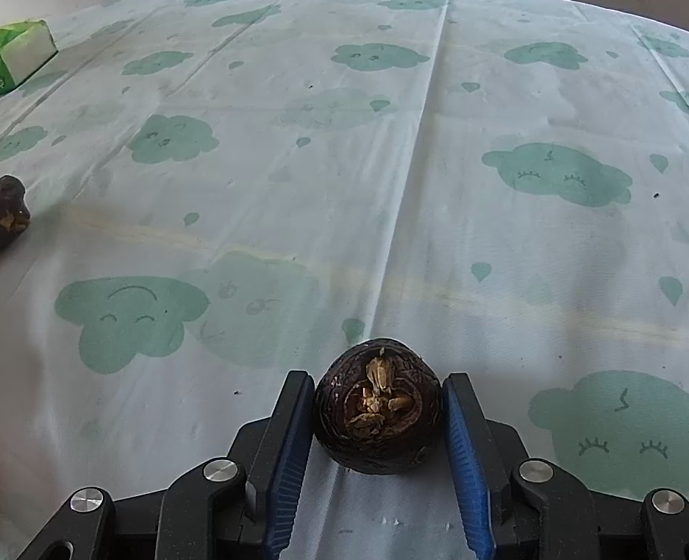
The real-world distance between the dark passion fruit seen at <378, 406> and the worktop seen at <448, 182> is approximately 11.6 cm.
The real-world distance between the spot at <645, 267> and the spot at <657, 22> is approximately 39.3 cm.
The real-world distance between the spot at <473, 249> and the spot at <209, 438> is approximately 11.3 cm.
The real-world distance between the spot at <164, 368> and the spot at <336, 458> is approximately 6.9 cm.
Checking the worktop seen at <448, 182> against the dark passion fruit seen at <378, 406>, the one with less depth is the dark passion fruit.
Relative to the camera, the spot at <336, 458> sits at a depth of 11.3 cm.
